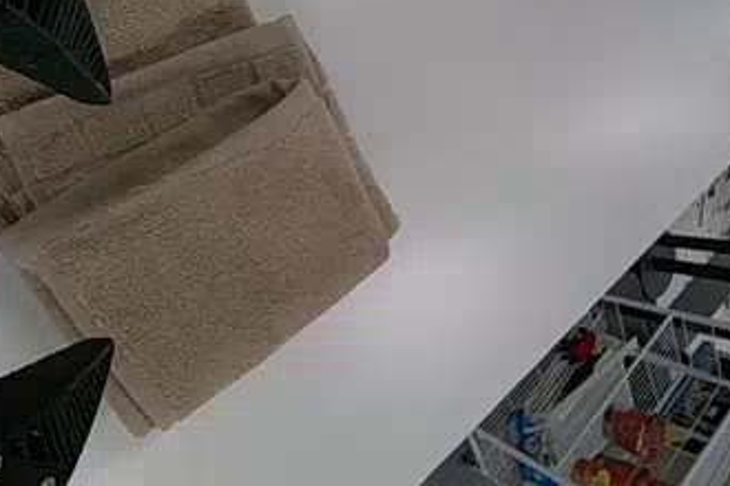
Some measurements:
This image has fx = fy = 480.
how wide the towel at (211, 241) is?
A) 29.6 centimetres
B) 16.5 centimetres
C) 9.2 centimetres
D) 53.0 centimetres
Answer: B
